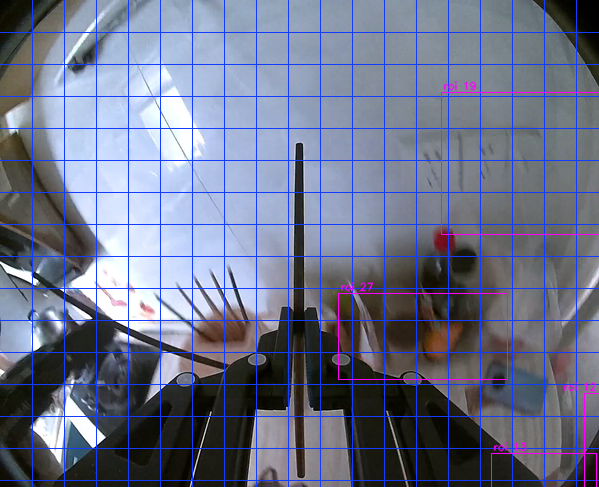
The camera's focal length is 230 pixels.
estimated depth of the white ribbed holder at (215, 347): 31 cm
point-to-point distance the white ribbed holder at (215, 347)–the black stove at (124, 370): 62 cm
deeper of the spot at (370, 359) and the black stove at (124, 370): the black stove at (124, 370)
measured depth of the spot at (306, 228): 38 cm
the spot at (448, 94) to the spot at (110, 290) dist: 104 cm
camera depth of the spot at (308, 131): 29 cm
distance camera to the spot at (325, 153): 30 cm
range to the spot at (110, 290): 62 cm
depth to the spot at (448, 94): 21 cm
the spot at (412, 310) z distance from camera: 34 cm
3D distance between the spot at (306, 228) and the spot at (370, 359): 23 cm
